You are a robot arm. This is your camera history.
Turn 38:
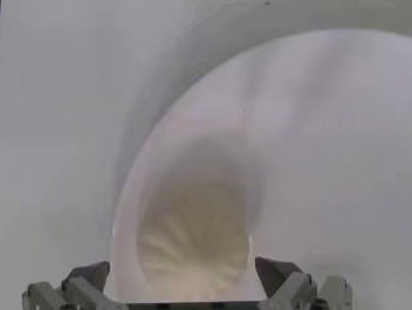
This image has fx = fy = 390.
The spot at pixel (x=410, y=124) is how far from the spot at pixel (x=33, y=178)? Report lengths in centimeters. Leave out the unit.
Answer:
28.3
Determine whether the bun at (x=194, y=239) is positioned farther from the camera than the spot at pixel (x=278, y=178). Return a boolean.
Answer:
False
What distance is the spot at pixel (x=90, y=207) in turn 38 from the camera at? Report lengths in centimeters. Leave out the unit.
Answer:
29.1
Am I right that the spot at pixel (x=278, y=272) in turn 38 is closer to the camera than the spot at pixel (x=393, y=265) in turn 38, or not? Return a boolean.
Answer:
True
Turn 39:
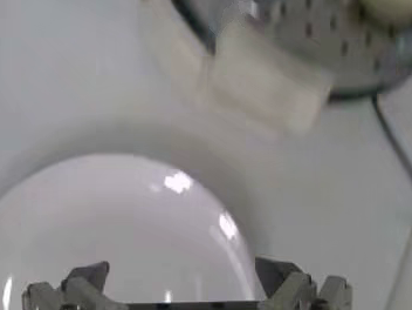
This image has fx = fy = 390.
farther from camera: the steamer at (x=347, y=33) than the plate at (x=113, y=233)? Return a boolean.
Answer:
False
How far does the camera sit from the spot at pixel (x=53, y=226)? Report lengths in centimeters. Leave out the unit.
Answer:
39.3
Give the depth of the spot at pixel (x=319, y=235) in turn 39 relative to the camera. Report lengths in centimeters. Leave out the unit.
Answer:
48.1
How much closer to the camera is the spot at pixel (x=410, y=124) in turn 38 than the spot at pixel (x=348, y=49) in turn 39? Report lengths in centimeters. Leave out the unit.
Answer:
5.7
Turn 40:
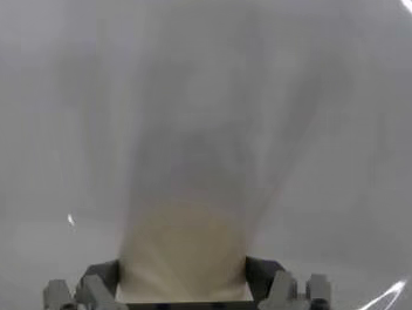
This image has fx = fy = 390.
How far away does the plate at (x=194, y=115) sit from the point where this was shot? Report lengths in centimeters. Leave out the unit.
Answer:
23.7
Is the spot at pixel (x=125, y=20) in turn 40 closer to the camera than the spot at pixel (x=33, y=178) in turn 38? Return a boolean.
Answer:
True
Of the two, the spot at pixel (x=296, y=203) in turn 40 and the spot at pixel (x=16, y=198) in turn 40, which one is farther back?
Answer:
spot at pixel (x=296, y=203) in turn 40
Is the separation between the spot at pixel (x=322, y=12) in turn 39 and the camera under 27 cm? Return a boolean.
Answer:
False
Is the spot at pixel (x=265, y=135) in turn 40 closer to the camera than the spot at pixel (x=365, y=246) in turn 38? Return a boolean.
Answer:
True
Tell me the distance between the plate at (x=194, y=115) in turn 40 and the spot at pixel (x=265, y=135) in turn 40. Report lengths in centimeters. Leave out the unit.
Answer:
4.6
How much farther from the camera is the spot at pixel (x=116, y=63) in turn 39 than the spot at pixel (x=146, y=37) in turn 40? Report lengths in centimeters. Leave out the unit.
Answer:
21.0
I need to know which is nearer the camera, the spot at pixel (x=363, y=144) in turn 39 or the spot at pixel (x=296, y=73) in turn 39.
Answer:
spot at pixel (x=296, y=73) in turn 39
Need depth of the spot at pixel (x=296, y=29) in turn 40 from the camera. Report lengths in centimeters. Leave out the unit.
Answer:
24.0
